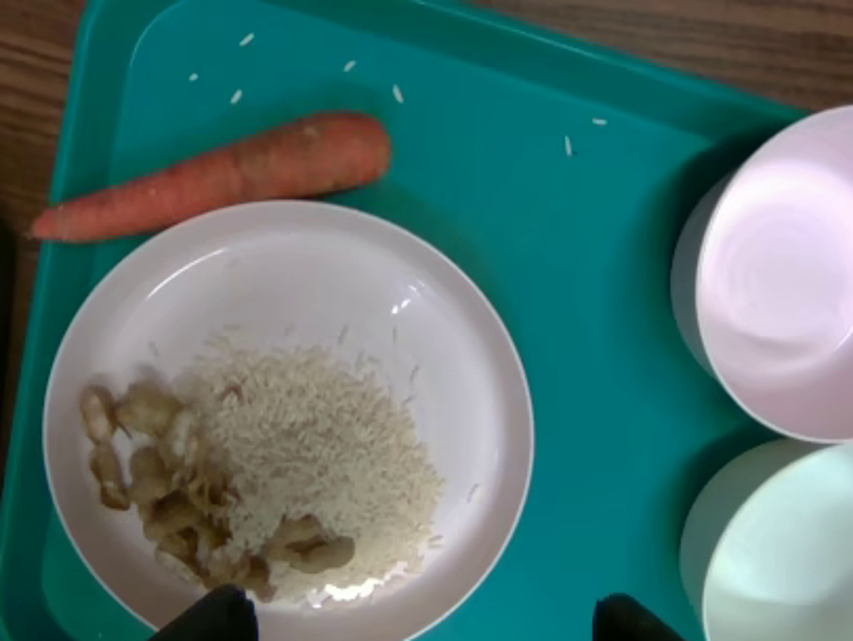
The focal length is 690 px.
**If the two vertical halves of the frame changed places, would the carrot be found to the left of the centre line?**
No.

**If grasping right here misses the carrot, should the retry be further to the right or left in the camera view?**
Left.

